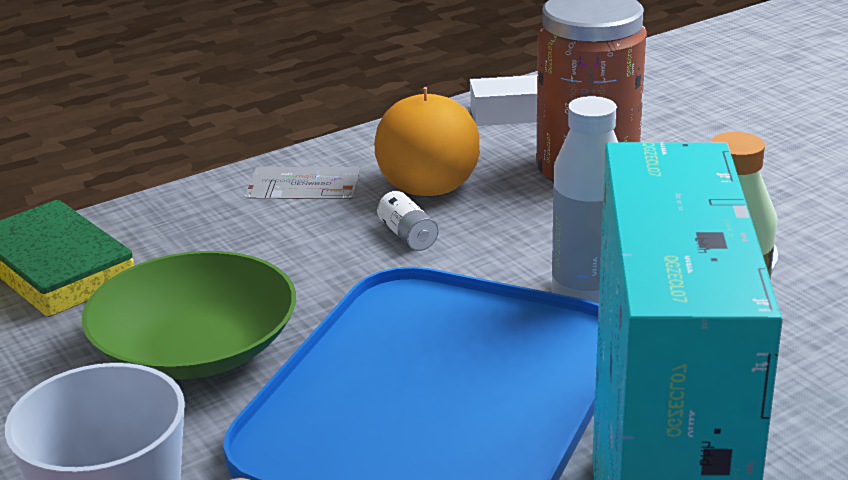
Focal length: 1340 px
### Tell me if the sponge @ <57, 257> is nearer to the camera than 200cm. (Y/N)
Y.

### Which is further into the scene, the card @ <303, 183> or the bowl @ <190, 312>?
The card, by depth.

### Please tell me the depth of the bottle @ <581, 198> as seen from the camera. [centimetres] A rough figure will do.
The depth is 86cm.

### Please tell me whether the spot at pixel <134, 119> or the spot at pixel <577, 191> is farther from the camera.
Probably the spot at pixel <134, 119>.

